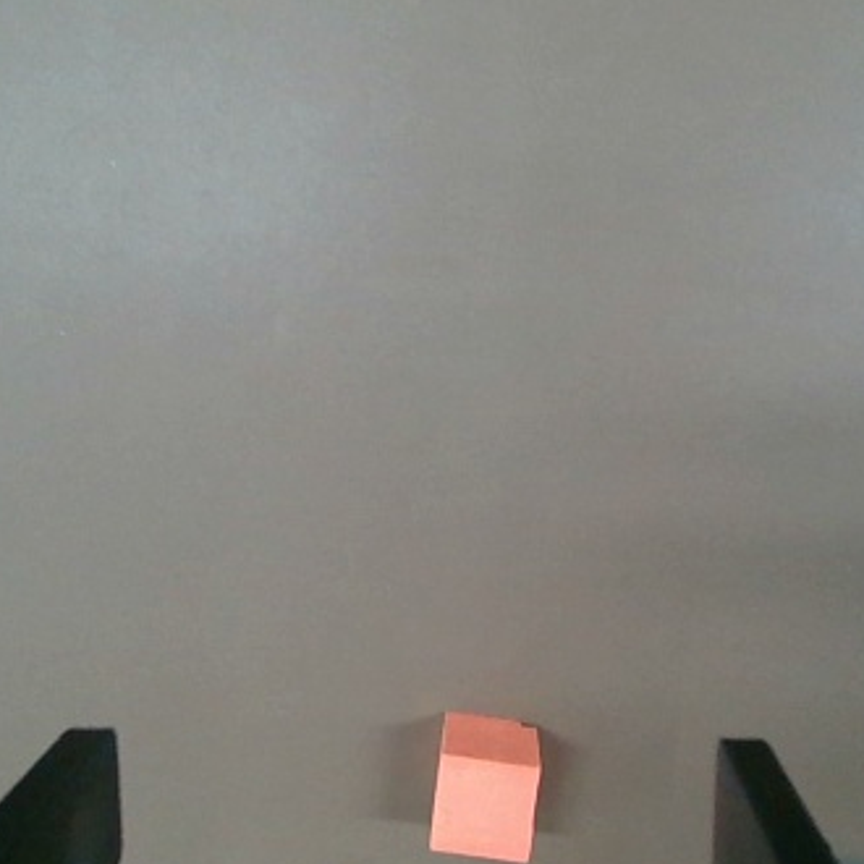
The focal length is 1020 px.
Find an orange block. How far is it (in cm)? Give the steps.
Pixel: (488, 752)
Endpoints: (479, 858), (495, 718)
Size in the image = sqrt((495 - 479)^2 + (858 - 718)^2) = 141 px
Real size: about 8.3 cm
Depth = focal length * real size / size in the image = 1020 * 8.3 / 141 = 60.0 cm
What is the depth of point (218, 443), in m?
0.630
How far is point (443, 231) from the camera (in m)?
0.612
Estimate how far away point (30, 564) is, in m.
0.641
